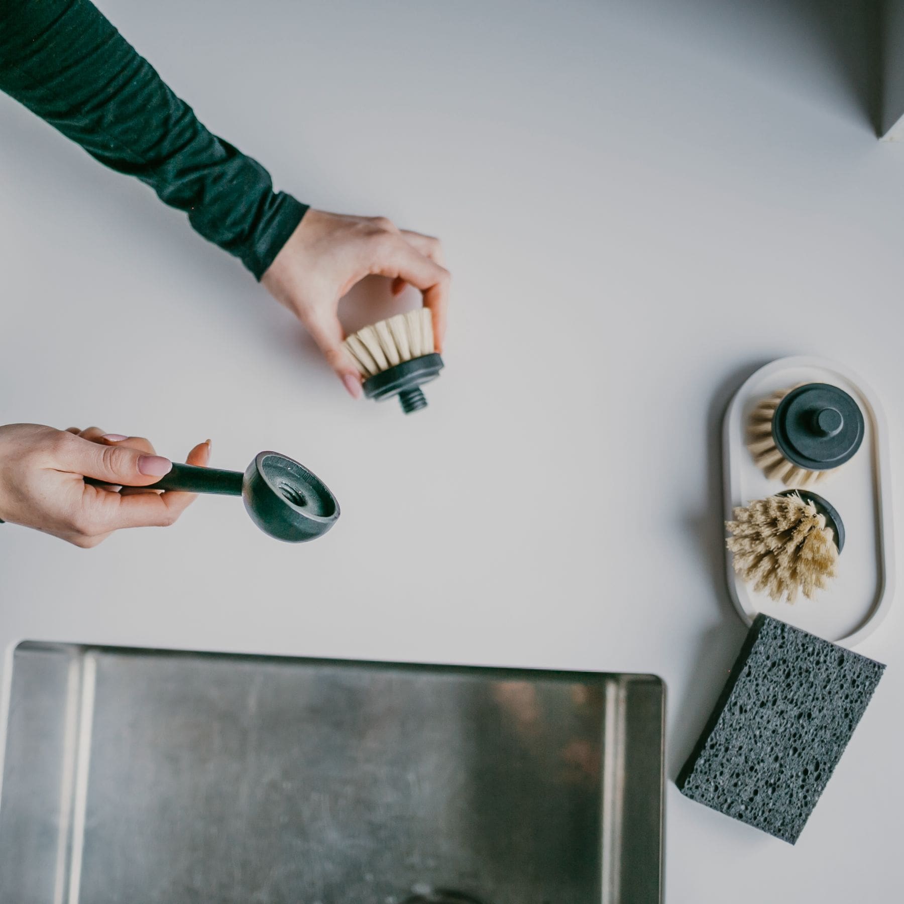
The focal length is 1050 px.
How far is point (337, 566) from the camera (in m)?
0.610
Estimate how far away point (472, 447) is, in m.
0.618
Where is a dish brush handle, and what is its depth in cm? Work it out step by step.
Pixel: (194, 480)
Edge pixels: (85, 480), (240, 480)
Span in the image = 240 - 85 = 155 px
True span ≈ 7.6 cm
Distance = focal length * true span / span in the image = 1050 * 7.6 / 155 = 51.5 cm
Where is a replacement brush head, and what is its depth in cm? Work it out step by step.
Pixel: (786, 543)
Edge pixels: (731, 551), (843, 535)
Span in the image = sqrt((843 - 731)^2 + (551 - 535)^2) = 113 px
True span ≈ 6.2 cm
Distance = focal length * true span / span in the image = 1050 * 6.2 / 113 = 57.6 cm
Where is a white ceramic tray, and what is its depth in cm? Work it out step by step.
Pixel: (841, 490)
Edge pixels: (790, 360), (853, 645)
Span in the image = sqrt((853 - 790)^2 + (645 - 360)^2) = 292 px
True span ≈ 16.6 cm
Distance = focal length * true span / span in the image = 1050 * 16.6 / 292 = 59.7 cm
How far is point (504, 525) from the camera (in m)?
0.610
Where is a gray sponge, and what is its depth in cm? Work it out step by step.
Pixel: (778, 727)
Edge pixels: (729, 815), (827, 642)
Span in the image = sqrt((827 - 729)^2 + (815 - 642)^2) = 199 px
True span ≈ 10.9 cm
Distance = focal length * true span / span in the image = 1050 * 10.9 / 199 = 57.5 cm
